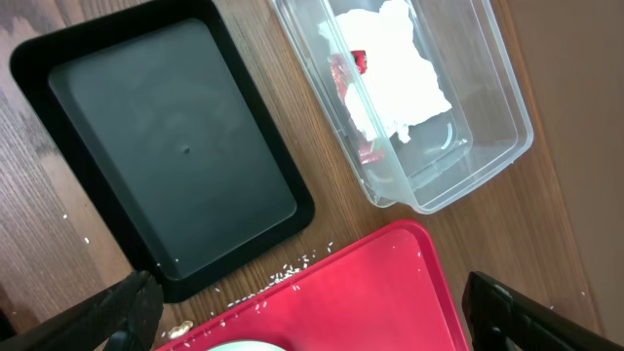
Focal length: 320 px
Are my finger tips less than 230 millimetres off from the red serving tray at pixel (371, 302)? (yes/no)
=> no
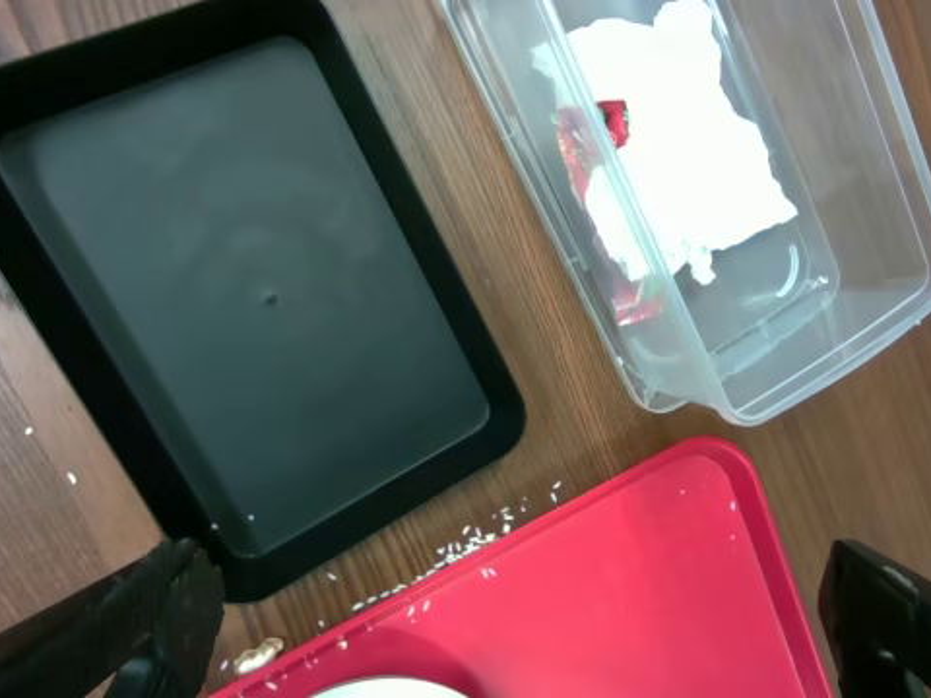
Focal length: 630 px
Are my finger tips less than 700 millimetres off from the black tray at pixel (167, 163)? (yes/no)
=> yes
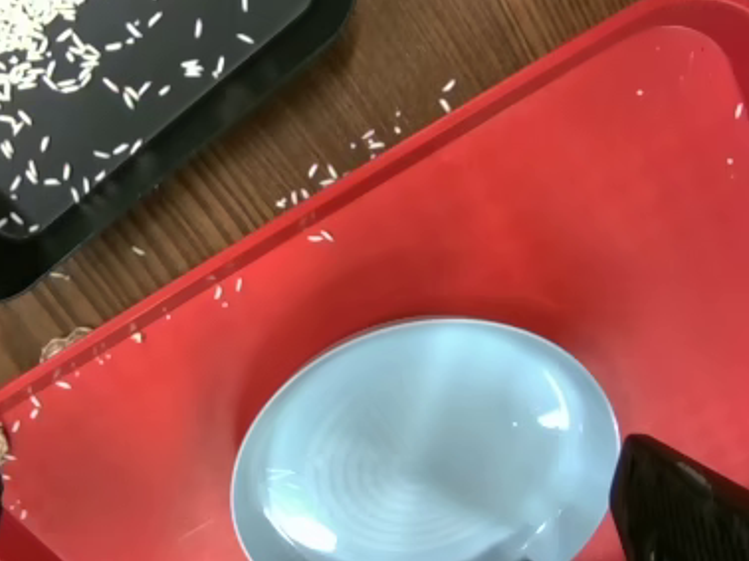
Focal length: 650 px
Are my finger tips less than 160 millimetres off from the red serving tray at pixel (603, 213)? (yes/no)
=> no
